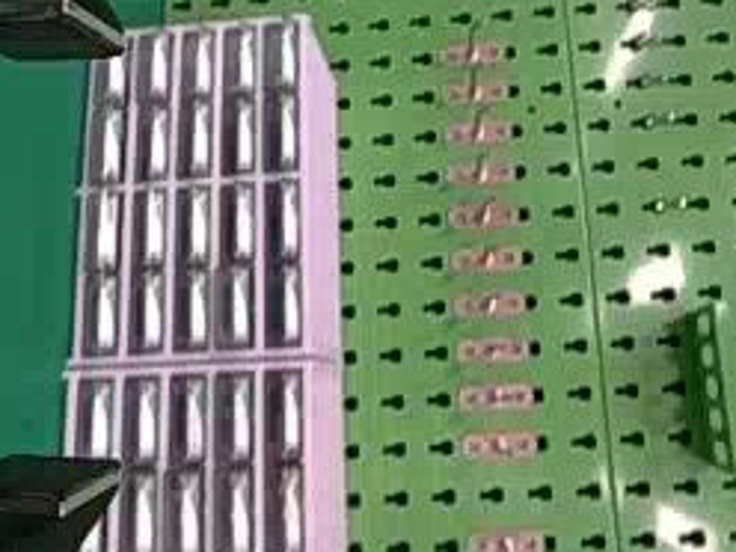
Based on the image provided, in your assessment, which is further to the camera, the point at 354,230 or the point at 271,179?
the point at 354,230

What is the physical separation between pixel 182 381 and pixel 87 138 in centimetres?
25.2

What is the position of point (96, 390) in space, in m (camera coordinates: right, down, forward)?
(-0.236, 0.099, 0.579)

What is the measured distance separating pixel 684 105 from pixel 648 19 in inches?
4.53

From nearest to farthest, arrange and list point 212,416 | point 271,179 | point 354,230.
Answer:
point 212,416 < point 271,179 < point 354,230

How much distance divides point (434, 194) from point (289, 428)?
0.318 meters

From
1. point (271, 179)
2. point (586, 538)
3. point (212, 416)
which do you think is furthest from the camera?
point (586, 538)

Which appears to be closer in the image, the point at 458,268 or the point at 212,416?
the point at 212,416

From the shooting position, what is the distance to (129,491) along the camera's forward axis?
0.562 m

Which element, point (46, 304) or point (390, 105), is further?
point (390, 105)

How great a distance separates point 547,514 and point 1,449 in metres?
0.496

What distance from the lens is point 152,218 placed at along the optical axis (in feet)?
1.979

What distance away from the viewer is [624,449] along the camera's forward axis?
64.9 centimetres

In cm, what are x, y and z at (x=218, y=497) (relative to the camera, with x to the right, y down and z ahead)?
(-12.3, 18.3, 54.6)

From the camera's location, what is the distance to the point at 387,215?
729 mm

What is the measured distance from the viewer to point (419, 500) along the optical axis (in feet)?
2.203

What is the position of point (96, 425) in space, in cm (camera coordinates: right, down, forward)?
(-23.1, 12.8, 57.0)

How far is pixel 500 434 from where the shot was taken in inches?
26.37

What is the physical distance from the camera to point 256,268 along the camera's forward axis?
1.897 feet

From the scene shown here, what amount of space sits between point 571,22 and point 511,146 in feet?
0.567

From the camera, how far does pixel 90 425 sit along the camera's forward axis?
0.575m

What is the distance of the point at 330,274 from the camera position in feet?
2.196

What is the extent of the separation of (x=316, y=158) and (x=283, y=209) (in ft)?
0.263
